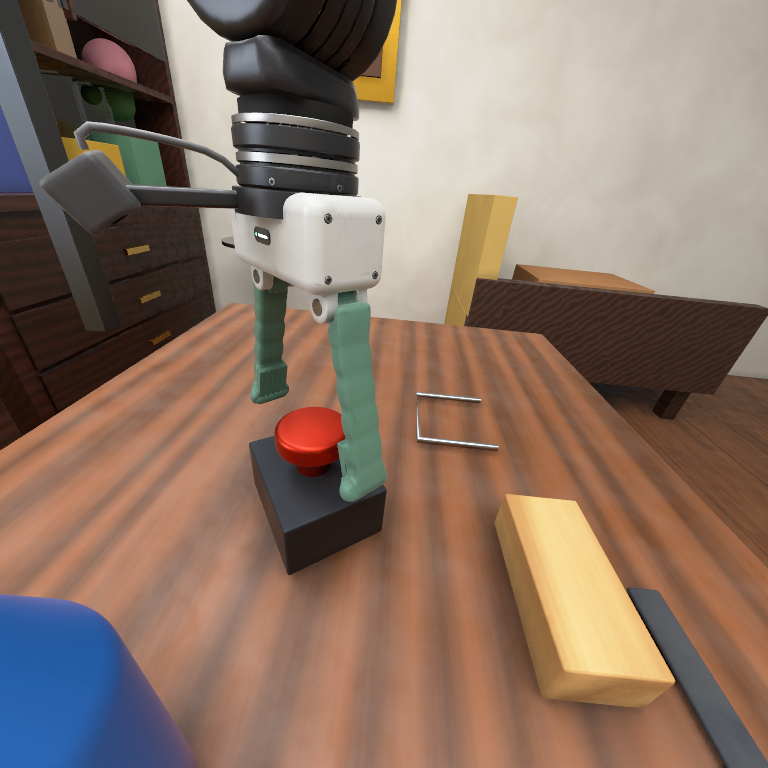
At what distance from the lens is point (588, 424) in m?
0.45

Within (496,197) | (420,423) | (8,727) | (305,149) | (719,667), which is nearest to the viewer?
(8,727)

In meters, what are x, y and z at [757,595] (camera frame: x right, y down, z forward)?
(0.291, 0.165, 0.260)

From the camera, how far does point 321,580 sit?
0.792 feet

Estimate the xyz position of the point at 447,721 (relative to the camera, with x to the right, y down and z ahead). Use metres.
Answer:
(0.035, 0.184, 0.182)

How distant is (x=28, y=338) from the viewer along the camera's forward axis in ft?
4.11

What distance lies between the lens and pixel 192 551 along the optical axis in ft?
0.82

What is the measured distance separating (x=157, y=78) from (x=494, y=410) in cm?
267.8

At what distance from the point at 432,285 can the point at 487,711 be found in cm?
242.7

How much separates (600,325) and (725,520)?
94.7 cm

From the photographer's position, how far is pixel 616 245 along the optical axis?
2.23 meters

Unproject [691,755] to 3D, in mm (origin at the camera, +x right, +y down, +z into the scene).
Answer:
(165, 199, 179)

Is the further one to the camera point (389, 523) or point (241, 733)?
point (389, 523)

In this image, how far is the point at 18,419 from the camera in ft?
4.44

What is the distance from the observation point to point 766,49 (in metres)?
1.74

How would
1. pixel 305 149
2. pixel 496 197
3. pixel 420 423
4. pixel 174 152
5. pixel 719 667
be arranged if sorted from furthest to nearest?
pixel 174 152 > pixel 496 197 > pixel 420 423 > pixel 719 667 > pixel 305 149

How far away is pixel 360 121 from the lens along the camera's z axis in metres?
1.97

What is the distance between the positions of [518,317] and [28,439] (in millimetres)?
1724

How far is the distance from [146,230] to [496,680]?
229.4 centimetres

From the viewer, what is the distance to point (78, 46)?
172.5cm

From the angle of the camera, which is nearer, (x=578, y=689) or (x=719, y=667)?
(x=578, y=689)

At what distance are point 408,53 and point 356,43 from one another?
233.6 cm

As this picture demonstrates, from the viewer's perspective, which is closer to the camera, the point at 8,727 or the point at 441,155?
the point at 8,727
